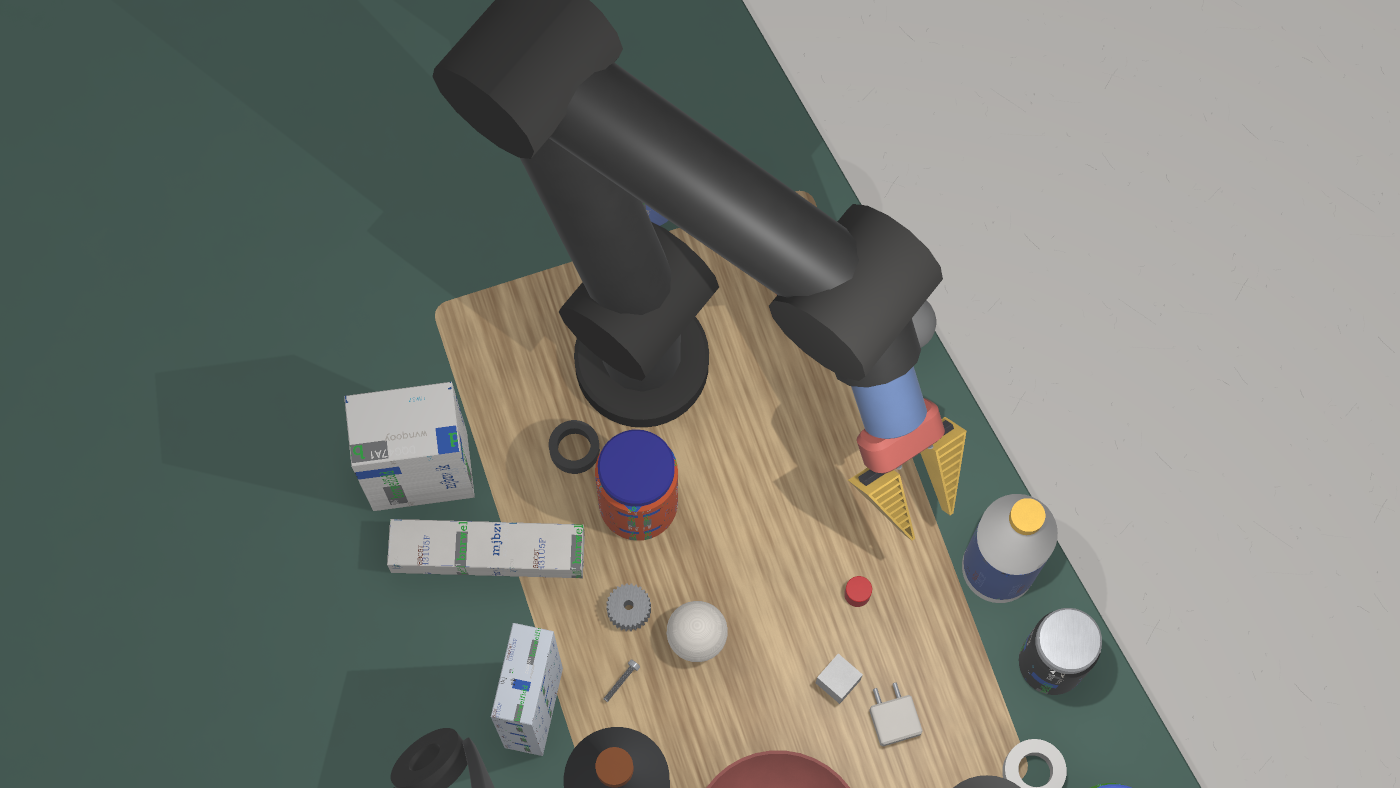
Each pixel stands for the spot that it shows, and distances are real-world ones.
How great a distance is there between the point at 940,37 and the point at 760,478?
108.4 centimetres

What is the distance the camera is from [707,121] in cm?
242.2

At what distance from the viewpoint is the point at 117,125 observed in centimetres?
241.5

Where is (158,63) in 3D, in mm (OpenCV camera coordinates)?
(-546, -333, 2435)

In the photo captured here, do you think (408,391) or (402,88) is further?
(402,88)

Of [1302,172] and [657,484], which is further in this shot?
[1302,172]

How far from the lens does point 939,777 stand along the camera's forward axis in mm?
2231

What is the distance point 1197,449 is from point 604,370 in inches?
40.67

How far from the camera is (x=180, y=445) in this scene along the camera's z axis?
2.318m

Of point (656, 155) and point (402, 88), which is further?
point (402, 88)

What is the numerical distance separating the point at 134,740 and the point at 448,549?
1.110 ft

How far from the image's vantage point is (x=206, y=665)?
2.256 m

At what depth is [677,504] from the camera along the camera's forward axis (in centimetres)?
228.7

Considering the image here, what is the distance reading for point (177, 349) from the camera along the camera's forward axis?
2347mm

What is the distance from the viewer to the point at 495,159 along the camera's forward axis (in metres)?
2.408

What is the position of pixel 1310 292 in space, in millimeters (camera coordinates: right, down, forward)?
(786, -131, 3107)

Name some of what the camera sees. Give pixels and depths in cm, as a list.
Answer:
- bottle [1009, 548]: 213.0 cm
- box [409, 446]: 215.0 cm

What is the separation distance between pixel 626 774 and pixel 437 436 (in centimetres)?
39.4
